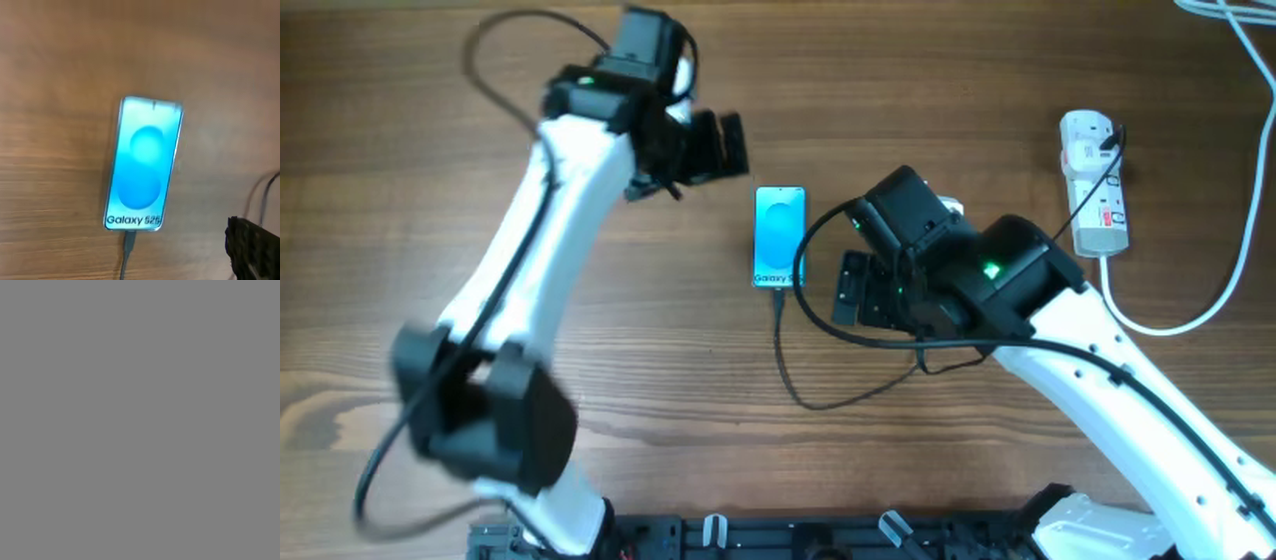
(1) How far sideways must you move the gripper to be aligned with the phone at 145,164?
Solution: 3.6cm to the right
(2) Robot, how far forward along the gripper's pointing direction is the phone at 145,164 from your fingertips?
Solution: 16.7cm
